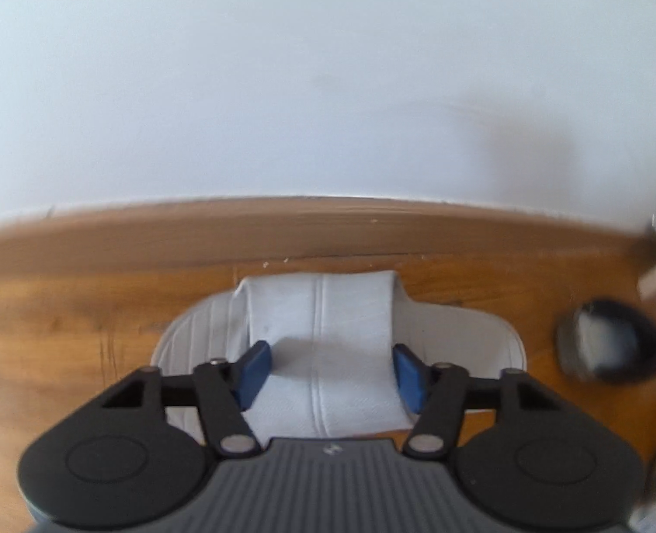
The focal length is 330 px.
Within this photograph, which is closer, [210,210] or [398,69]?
[398,69]

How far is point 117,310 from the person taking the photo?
0.205 metres

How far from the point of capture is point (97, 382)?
175 millimetres

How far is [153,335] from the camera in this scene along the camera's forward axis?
0.669 feet

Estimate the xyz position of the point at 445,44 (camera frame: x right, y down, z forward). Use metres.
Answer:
(0.061, -0.118, 0.133)

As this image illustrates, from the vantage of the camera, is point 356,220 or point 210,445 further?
point 356,220

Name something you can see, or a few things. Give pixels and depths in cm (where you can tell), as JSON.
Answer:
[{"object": "white slide sandal", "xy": [323, 327]}, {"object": "plain white wall", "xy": [288, 96], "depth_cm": 15.1}, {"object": "low wooden skirting board", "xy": [288, 235], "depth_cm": 23.4}]

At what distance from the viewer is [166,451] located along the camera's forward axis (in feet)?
0.173

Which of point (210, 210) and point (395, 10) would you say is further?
point (210, 210)

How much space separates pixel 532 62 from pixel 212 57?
181mm

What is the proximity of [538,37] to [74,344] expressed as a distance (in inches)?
14.64

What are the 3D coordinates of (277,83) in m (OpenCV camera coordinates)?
(-0.025, -0.093, 0.144)

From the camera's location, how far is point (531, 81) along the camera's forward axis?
5.95 inches

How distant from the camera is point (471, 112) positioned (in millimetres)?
173

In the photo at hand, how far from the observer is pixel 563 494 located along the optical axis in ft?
0.118

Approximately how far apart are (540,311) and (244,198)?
1.025 feet

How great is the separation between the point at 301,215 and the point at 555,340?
0.958 ft

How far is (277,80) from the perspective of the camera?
0.143 m
